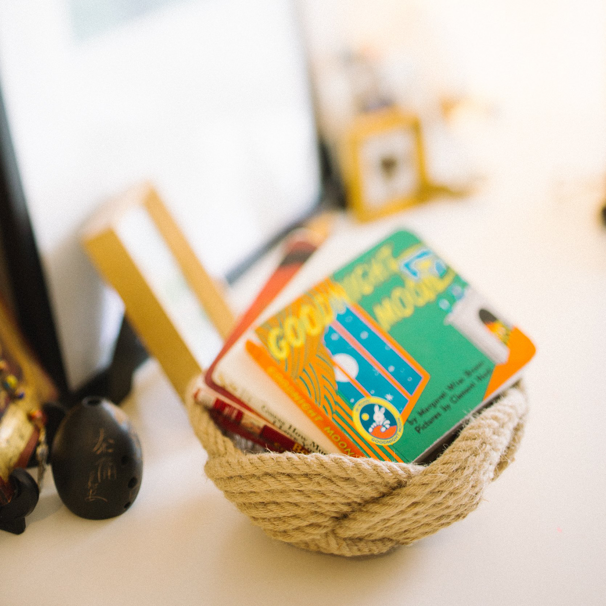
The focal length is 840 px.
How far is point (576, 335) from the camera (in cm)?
71.1
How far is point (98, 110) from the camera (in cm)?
68.5
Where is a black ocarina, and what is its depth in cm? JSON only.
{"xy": [97, 460], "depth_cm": 52.4}
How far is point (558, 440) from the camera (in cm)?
59.5
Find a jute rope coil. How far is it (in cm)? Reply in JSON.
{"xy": [363, 486], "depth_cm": 47.5}
